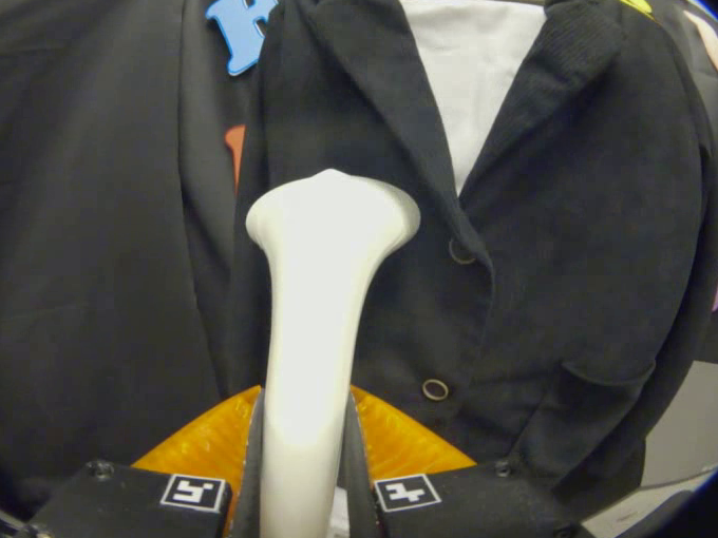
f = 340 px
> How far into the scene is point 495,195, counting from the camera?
21.3 centimetres
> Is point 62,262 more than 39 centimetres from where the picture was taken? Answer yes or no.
yes
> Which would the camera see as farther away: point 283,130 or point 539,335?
point 283,130
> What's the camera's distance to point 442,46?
19.5 centimetres
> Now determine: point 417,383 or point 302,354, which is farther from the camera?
point 417,383
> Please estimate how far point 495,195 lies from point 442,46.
13.4 centimetres
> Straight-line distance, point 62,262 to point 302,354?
73.3 centimetres
